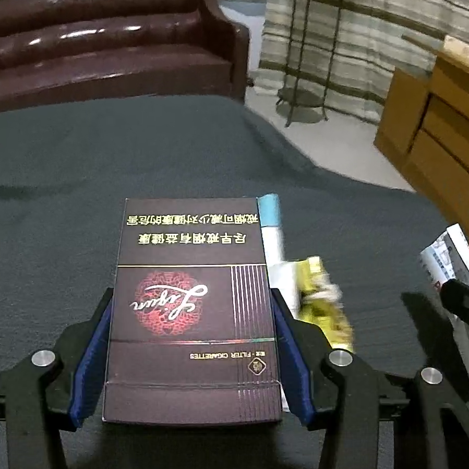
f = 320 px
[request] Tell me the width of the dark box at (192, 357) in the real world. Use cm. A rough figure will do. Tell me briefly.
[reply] Looks like 5 centimeters.
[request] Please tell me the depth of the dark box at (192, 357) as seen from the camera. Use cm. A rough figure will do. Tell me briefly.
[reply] Close to 9 centimeters.
